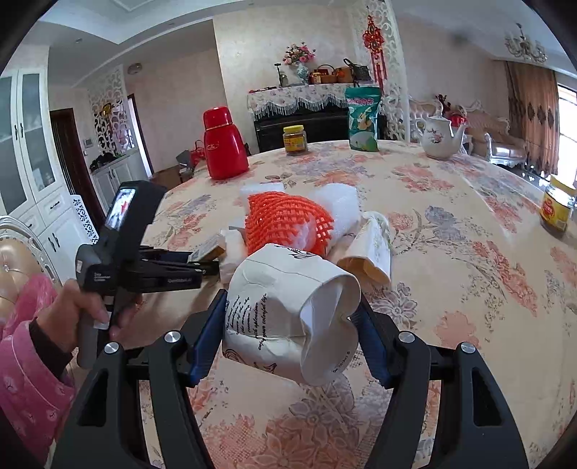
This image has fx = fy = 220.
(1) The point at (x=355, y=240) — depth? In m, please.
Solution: The point at (x=355, y=240) lies at roughly 0.237 m from the camera.
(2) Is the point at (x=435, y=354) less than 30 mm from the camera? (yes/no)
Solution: no
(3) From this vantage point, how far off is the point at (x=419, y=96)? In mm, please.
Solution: From the viewpoint of this photo, the point at (x=419, y=96) is 2522 mm away.
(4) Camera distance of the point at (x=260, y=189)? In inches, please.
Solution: Looking through the camera, the point at (x=260, y=189) is about 15.3 in away.
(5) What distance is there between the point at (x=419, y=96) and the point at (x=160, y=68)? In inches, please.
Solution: The point at (x=419, y=96) and the point at (x=160, y=68) are 176.5 in apart.
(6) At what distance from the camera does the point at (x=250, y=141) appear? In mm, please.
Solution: Looking through the camera, the point at (x=250, y=141) is about 2530 mm away.
